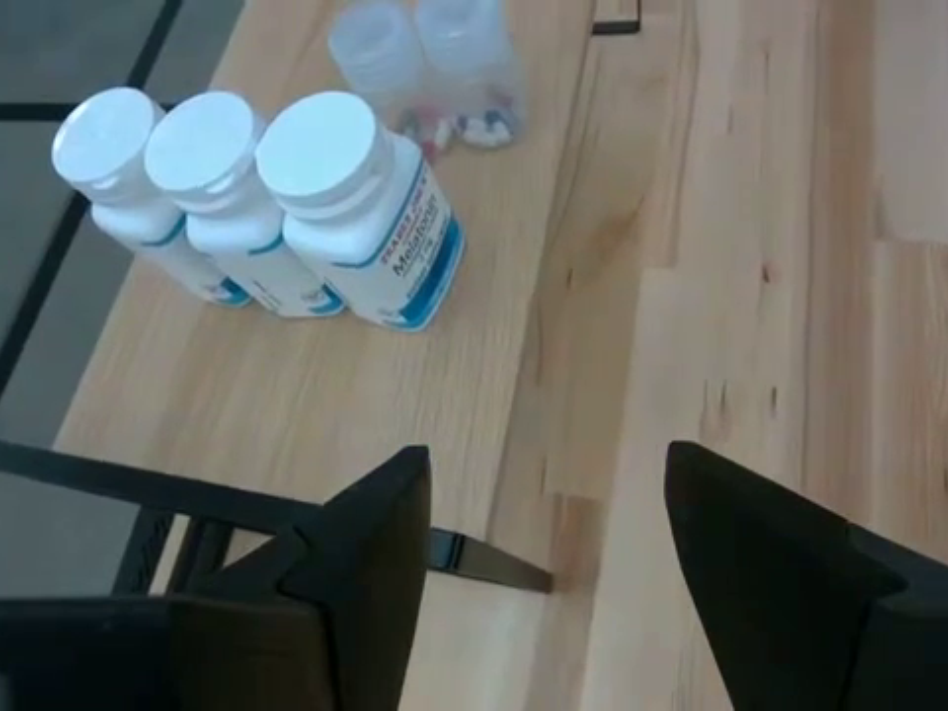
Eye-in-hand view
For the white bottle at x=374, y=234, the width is 5.0cm.
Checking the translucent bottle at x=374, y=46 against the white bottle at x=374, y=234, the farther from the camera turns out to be the translucent bottle.
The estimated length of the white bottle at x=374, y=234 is 8.6cm.
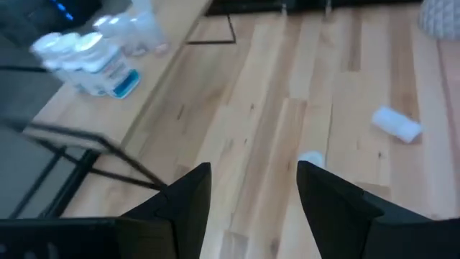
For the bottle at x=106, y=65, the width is 5.1cm.
